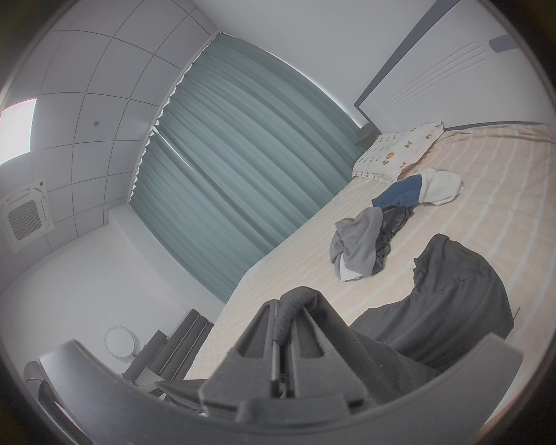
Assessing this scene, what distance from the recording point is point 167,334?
5.564ft

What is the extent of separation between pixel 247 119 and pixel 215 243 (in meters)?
1.695

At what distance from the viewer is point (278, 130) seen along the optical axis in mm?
1435

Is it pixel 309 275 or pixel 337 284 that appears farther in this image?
pixel 309 275

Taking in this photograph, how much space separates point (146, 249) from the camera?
82.03 inches

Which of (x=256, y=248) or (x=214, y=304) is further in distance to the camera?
(x=214, y=304)

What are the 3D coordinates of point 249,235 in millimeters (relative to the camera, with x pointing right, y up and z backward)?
(-368, -168, -1931)

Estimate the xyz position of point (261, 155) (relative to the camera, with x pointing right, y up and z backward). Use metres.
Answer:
(-0.170, 0.737, -1.556)

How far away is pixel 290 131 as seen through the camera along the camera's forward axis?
4.667 ft

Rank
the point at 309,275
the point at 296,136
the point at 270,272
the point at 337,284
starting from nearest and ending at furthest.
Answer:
the point at 337,284, the point at 309,275, the point at 270,272, the point at 296,136

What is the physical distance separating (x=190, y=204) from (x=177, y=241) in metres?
0.813

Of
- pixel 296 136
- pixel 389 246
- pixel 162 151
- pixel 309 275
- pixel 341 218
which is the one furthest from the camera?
pixel 162 151

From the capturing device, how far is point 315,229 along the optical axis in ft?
3.410

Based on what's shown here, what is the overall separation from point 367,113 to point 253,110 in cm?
114.5

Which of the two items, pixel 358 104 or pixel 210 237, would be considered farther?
pixel 210 237

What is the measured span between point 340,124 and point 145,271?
3.544 m

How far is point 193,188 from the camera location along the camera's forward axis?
1.852 m

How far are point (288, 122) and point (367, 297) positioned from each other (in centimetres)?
163.6

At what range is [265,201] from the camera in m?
1.734

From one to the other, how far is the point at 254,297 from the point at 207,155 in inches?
65.99

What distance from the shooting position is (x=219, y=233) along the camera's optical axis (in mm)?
2017

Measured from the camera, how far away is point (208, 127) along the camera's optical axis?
60.30 inches

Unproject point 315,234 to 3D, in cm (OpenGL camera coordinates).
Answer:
(25.3, -7.9, -98.7)
